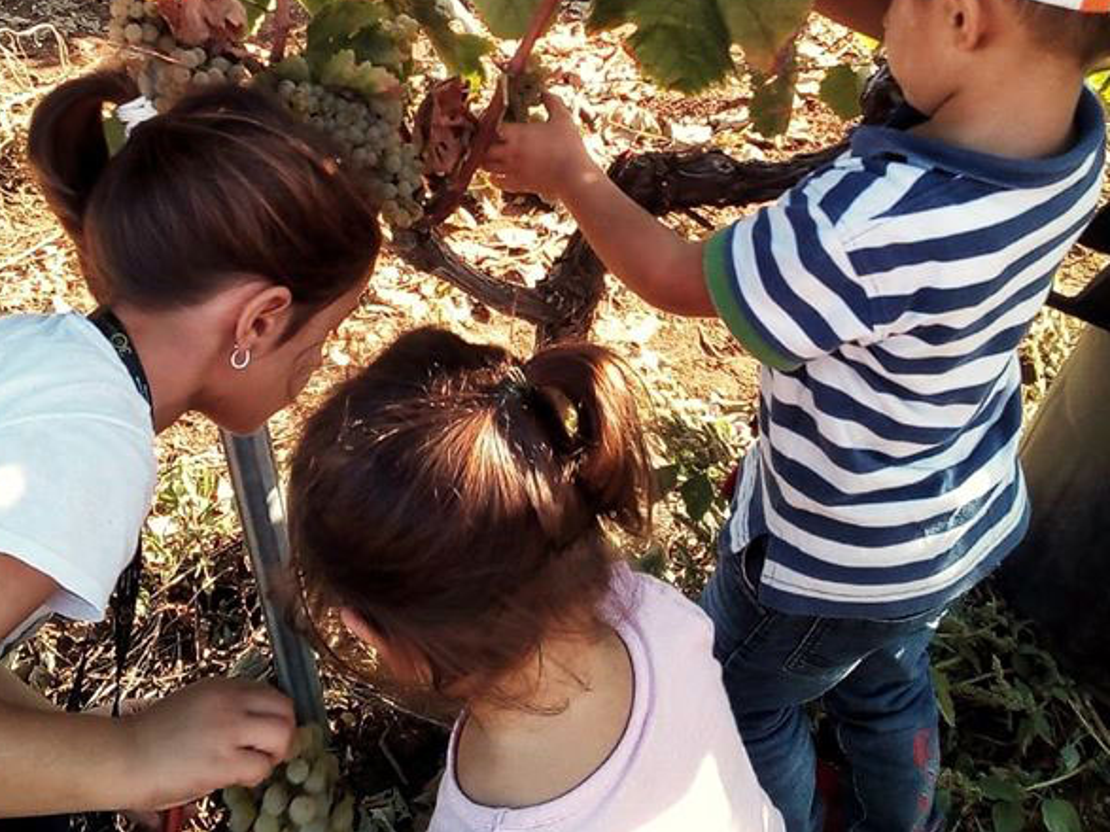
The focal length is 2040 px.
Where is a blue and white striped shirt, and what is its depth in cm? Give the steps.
Location: (895, 364)
Opposite edges: (831, 613), (952, 148)
Apparent span = √((952 - 831)² + (613 - 148)²) = 480 px
True span ≈ 35.2 cm
Distance from the camera = focal length × true span / apparent span = 2040 × 35.2 / 480 = 149.6 cm
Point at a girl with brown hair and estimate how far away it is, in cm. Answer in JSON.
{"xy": [526, 615], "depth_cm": 131.8}
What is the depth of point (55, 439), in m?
1.311
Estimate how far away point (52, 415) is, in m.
1.327
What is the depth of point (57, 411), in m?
1.332
